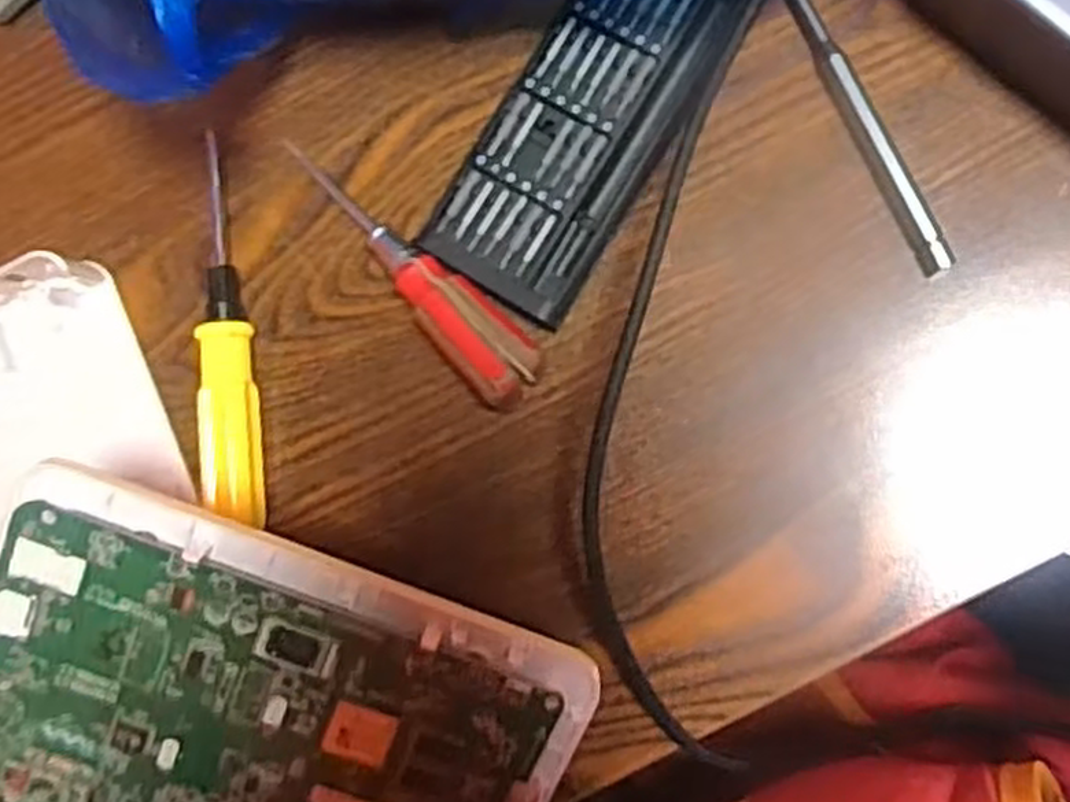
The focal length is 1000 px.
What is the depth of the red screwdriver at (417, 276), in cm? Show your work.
Opposite edges: (287, 149), (526, 390)
True size parallel to the image plane ≈ 12.6 cm
Apparent size = √((526 - 287)² + (390 - 149)²) = 339 px
Distance from the camera = focal length · true size / apparent size = 1000 · 12.6 / 339 = 37.2 cm
